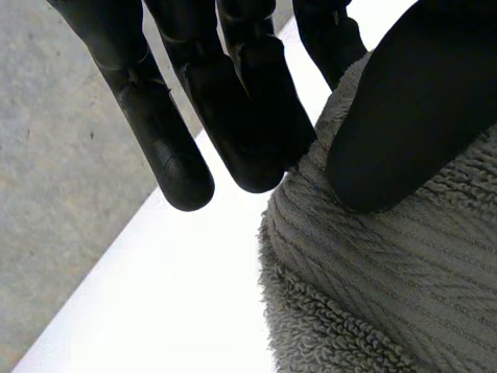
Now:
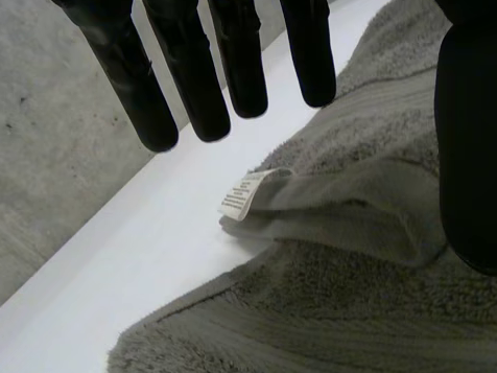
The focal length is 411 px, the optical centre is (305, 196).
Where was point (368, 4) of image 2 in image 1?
out of view
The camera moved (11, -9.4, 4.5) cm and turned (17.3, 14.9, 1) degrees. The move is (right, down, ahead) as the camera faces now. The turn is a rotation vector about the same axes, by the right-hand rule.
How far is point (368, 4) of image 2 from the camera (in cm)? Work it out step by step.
Match in image 1: out of view, so can't triangulate
Depth by eye ≈ 60.2 cm
